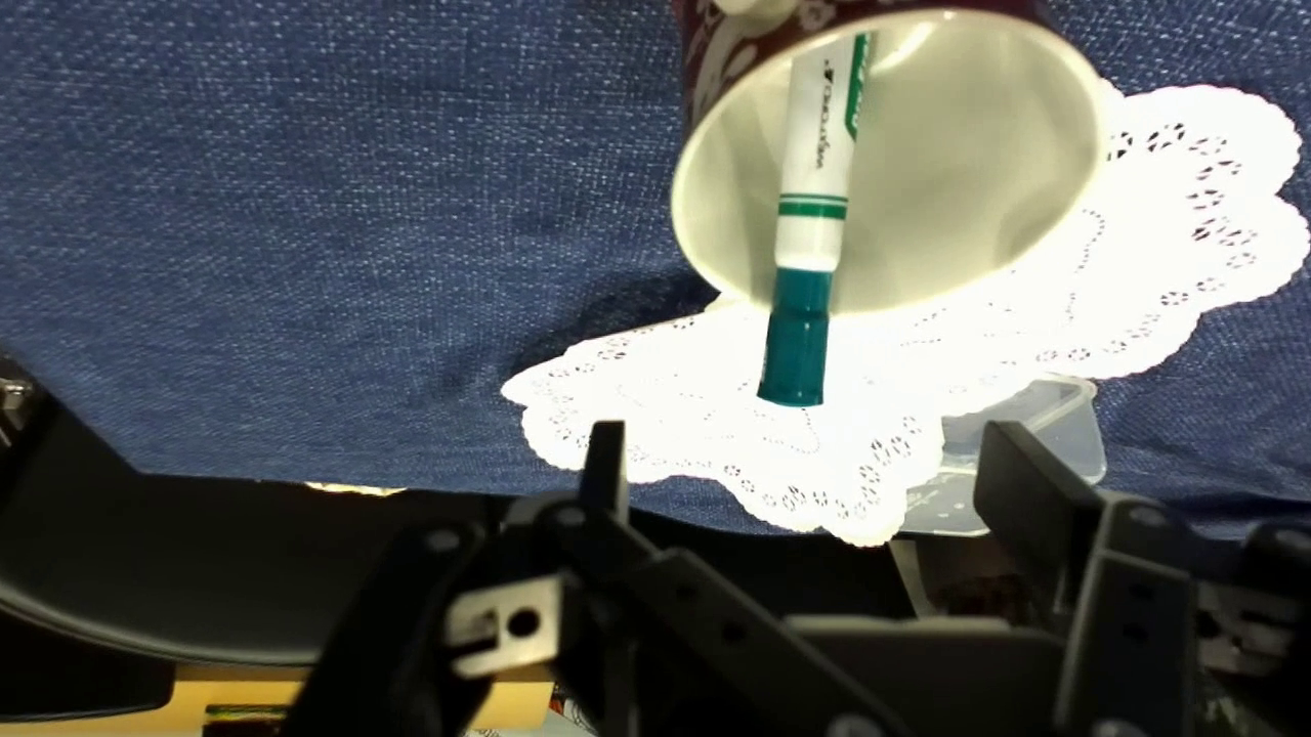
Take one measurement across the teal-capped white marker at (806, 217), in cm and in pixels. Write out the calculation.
Real span ≈ 1.6 cm
Endpoints: (778, 214), (844, 223)
Span in pixels = √((844 − 778)² + (223 − 214)²) = 67 px
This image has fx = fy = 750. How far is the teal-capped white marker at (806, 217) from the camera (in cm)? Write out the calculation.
Distance from the camera = focal length × real span ÷ span in pixels = 750 × 1.6 ÷ 67 = 17.9 cm
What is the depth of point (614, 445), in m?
0.146
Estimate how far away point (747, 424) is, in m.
0.453
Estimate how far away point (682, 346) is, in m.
0.369
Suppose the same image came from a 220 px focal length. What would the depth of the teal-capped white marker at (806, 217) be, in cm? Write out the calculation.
Distance from the camera = focal length × real span ÷ span in pixels = 220 × 1.6 ÷ 67 = 5.3 cm
